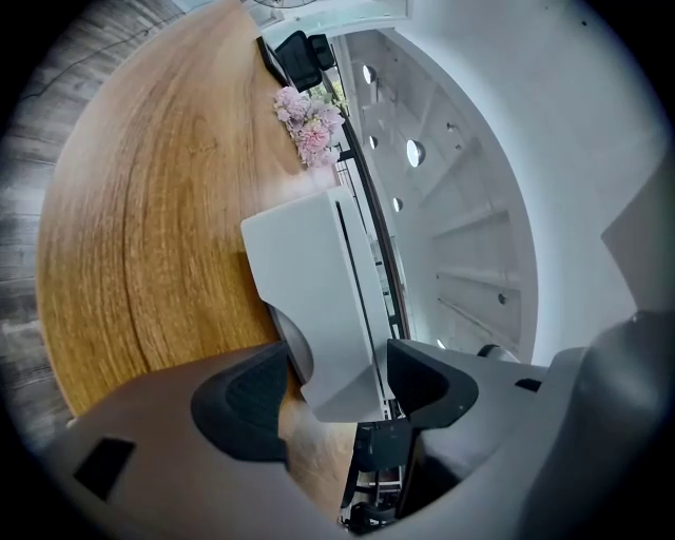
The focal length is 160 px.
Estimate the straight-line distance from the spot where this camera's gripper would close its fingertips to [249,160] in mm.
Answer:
182

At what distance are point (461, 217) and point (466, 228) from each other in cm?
32.8

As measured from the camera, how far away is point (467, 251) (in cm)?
367.5

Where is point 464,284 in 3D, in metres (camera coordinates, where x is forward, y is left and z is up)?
(4.090, -3.827, -0.511)

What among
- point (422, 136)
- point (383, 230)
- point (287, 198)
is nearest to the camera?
point (287, 198)

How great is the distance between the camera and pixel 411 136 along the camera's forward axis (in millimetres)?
3957

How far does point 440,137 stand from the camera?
2.969 metres

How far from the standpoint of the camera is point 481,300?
11.167ft

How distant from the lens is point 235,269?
0.095 metres

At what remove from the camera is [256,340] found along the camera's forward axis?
9.8cm

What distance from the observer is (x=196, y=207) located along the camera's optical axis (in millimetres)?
71

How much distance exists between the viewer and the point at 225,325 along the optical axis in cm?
7.7

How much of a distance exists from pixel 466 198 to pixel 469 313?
11.081 ft

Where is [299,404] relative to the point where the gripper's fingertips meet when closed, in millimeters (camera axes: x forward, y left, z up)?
(13, 46, -79)

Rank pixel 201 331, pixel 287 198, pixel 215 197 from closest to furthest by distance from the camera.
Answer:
pixel 201 331, pixel 215 197, pixel 287 198

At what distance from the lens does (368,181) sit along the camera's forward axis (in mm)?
1041

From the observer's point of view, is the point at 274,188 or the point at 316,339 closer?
the point at 316,339

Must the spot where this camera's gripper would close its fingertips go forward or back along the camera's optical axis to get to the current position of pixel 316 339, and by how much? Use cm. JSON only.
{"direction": "back", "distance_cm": 2.0}

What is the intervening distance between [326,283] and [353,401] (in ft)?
0.291

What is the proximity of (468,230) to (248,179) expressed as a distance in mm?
4847

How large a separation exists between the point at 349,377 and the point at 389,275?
1025mm

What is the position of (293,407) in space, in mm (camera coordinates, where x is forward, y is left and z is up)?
(118, 42, -131)

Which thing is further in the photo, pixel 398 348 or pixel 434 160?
pixel 434 160

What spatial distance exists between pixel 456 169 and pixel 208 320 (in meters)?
4.861

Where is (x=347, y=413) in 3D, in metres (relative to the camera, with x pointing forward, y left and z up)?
(0.095, -0.007, -0.111)

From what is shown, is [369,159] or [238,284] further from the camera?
[369,159]

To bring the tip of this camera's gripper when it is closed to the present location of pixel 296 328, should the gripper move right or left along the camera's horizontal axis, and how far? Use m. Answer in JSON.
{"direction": "left", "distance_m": 0.033}
